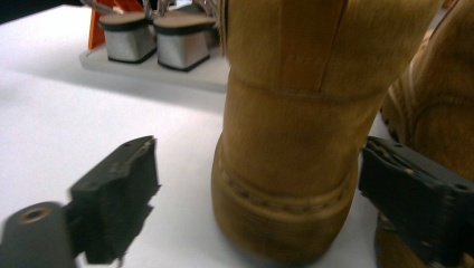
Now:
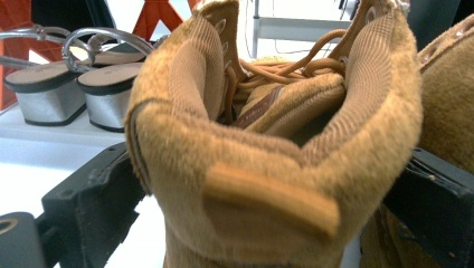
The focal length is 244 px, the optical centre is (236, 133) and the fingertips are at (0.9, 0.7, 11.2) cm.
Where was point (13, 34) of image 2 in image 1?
out of view
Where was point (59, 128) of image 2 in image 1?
[134, 66]
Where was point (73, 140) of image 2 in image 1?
[143, 75]
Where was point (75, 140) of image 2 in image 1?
[145, 75]
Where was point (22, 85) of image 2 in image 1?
[111, 25]
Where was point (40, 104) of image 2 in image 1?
[121, 43]
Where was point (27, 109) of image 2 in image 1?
[111, 48]
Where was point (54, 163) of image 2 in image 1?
[129, 91]
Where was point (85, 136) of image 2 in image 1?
[153, 73]
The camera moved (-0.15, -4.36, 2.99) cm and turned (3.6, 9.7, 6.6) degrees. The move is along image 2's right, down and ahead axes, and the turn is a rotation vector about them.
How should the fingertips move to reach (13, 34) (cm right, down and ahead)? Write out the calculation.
Same point in image 1: out of view, so can't triangulate
Estimated depth ≈ 22.0 cm
Right of the camera ≈ -20.2 cm
Down from the camera ≈ -9.1 cm
Offset = (right, down, depth) − fingertips = (-20.2, -9.1, 22.0) − (0.9, 0.7, 11.2) = (-21.1, -9.8, 10.8) cm
Between the fingers? no
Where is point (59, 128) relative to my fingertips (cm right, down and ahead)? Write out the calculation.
Same point in image 1: (134, 66)
Lens distortion: small
With the camera's turn undone = (134, 66) rotated by (-3.6, -9.7, -6.6) degrees = (76, 92)
Parallax in y = 92 − 128 = -36 px
Pixels from centre = 92 − 133 = -41 px
Depth = (focal length × move down − pixels from centre × move ahead) ÷ parallax = (244 × (-4.36) − (-41) × 2.99) ÷ (-36) = (-1063.84 − (-122.59)) ÷ (-36) = -941.25 ÷ (-36) = 26.1 cm
Right of the camera ≈ -19.2 cm
Down from the camera ≈ -0.5 cm
Offset = (right, down, depth) − fingertips = (-19.2, -0.5, 26.1) − (0.9, 0.7, 11.2) = (-20.1, -1.2, 14.9) cm
Between the fingers? no
